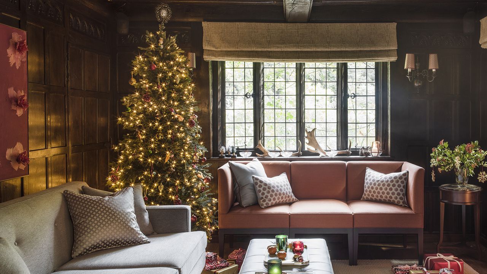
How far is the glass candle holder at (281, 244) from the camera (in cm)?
268.6
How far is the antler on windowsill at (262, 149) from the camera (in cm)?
464.1
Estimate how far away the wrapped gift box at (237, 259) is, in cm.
360.9
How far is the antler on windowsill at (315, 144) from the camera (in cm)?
464.5
